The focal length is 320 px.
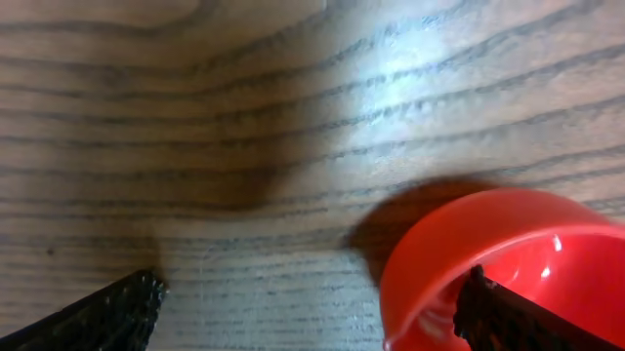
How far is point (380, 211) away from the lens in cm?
9.3

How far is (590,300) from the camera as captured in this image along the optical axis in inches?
3.39

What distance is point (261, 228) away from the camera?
93 mm

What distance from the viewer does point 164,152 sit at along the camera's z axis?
0.086m

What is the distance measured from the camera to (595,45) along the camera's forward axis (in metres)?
0.083

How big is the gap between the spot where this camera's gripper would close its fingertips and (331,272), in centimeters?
0.8

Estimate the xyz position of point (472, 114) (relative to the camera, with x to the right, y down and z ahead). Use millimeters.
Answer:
(43, -17, 87)

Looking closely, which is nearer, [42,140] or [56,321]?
[56,321]

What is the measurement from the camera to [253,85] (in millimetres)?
82

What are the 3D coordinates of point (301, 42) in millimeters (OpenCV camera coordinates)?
(-3, -34, 80)

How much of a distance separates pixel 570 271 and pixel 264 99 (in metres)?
0.098

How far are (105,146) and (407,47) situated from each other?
0.276 feet

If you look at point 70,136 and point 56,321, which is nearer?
point 56,321

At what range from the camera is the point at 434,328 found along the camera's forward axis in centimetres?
9.6

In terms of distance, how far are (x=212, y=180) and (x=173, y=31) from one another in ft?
0.129

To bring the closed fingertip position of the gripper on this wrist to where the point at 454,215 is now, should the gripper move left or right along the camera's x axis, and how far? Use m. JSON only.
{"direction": "right", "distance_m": 0.034}

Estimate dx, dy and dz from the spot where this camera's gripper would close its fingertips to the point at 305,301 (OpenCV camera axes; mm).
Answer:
(-2, 6, 5)

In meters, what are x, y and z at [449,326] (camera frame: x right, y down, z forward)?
(0.042, 0.047, 0.098)

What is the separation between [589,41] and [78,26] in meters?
0.130

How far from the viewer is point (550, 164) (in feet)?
0.300

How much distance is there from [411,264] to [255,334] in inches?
2.37

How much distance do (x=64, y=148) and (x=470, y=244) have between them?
0.338 feet

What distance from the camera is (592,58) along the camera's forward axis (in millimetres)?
84

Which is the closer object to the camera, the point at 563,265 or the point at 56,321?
the point at 56,321
